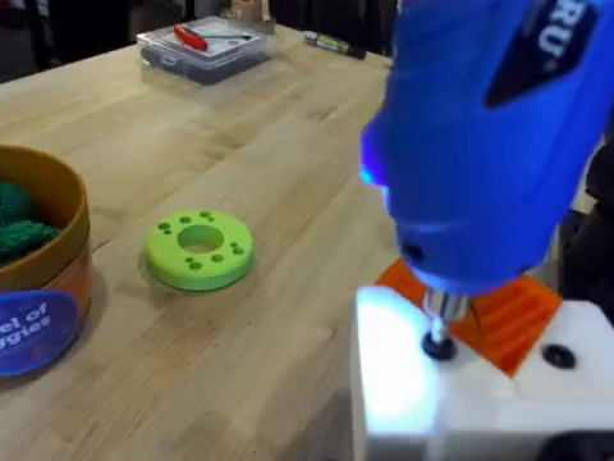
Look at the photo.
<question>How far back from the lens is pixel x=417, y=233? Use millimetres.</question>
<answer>102 mm</answer>
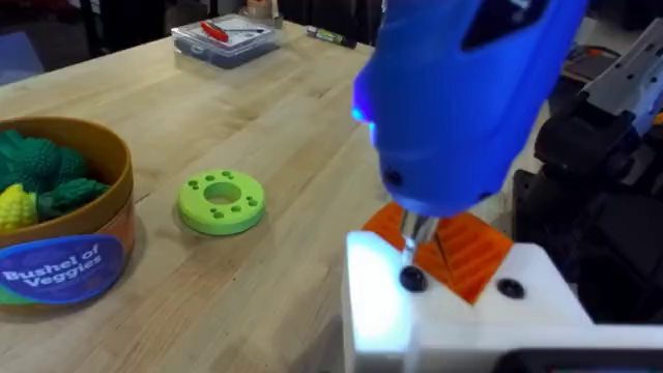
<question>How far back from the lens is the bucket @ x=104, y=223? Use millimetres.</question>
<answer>260 mm</answer>
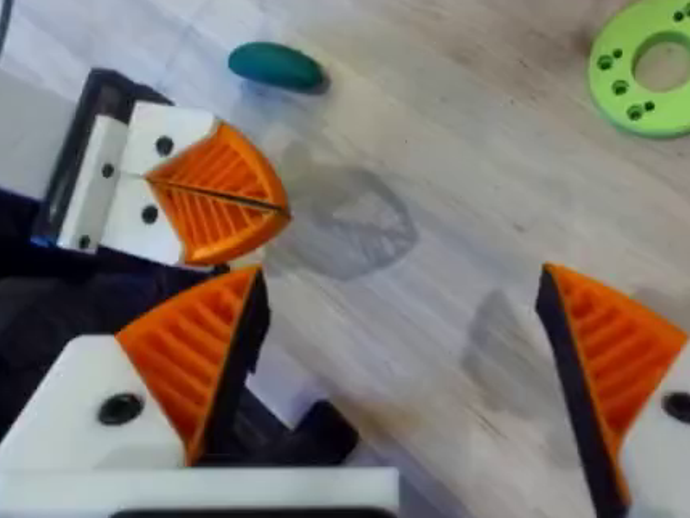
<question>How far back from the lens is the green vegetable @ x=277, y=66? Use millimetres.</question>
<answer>464 mm</answer>
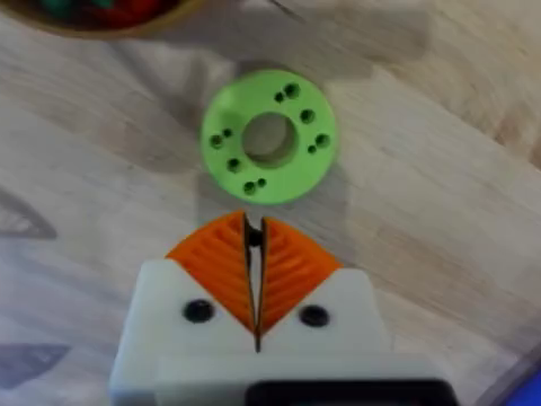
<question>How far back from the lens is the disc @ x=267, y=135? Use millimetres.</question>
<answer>284 mm</answer>
